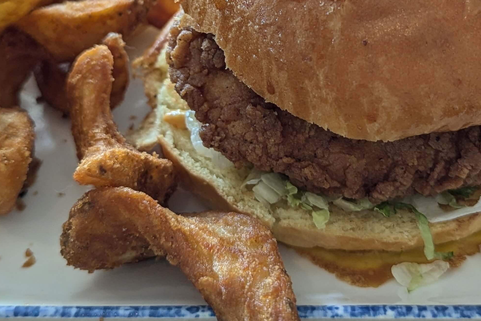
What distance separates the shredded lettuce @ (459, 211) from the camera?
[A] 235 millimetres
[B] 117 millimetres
A

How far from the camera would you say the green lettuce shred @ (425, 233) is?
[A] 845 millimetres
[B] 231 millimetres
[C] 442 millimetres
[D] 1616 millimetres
B

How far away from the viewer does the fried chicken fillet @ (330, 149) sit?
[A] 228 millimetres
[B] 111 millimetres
A

